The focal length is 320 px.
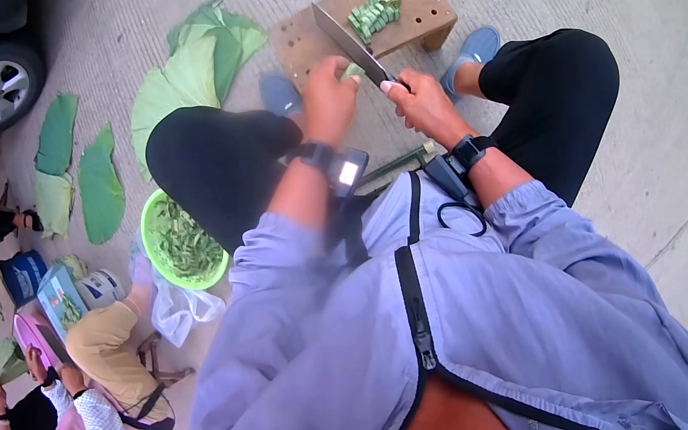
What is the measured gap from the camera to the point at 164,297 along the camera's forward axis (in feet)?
2.943

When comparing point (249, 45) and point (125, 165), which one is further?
point (125, 165)

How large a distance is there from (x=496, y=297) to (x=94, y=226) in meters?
1.333

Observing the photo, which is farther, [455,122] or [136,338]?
[136,338]

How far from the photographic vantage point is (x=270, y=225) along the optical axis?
36.6cm

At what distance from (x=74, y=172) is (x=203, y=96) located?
0.752 m

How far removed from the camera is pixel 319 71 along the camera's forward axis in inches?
16.16

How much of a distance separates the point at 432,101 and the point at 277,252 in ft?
0.935

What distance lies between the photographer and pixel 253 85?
800 millimetres

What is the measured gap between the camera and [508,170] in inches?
14.58

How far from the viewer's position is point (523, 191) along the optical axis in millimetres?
350

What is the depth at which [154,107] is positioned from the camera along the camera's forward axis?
2.741 ft

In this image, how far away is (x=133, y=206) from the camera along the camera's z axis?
949 millimetres

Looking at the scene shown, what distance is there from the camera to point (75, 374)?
0.639 metres

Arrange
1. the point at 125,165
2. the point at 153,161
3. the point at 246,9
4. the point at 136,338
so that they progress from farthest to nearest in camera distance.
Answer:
the point at 136,338
the point at 125,165
the point at 246,9
the point at 153,161

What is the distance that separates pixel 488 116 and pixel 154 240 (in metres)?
1.072

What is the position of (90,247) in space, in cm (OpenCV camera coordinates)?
(-105.0, 15.0, 99.5)

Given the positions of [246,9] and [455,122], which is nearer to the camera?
[455,122]

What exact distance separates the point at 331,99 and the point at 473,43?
499 mm

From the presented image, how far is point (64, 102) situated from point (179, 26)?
680 millimetres

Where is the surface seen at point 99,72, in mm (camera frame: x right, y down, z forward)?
(-909, -524, 819)

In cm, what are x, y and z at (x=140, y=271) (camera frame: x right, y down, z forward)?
(-73.1, 21.4, 95.2)

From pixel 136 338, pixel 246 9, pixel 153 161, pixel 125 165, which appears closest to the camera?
pixel 153 161
